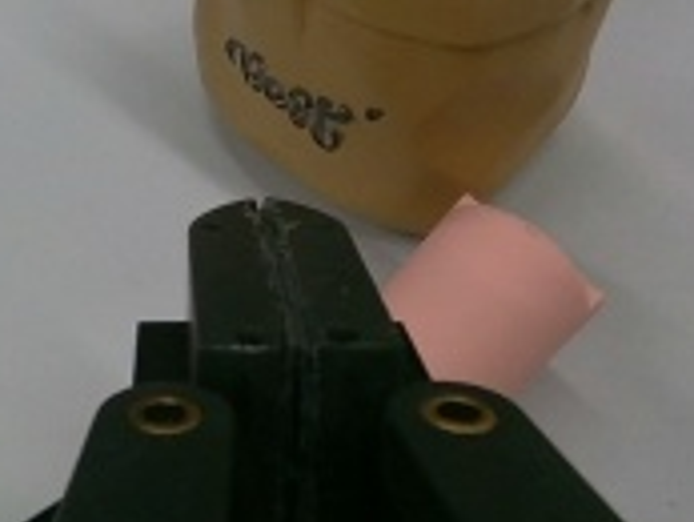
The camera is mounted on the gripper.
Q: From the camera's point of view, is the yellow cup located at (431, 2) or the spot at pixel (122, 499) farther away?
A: The yellow cup located at (431, 2) is farther.
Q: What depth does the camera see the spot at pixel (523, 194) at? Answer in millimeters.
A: Maybe 203 mm.
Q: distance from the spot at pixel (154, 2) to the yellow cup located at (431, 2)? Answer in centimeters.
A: Looks like 11.5 cm.
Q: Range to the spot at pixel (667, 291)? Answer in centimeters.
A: Close to 19.2 cm.
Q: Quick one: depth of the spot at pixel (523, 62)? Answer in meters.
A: It's about 0.153 m away.
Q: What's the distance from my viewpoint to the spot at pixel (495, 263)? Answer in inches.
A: 5.9 in or so.
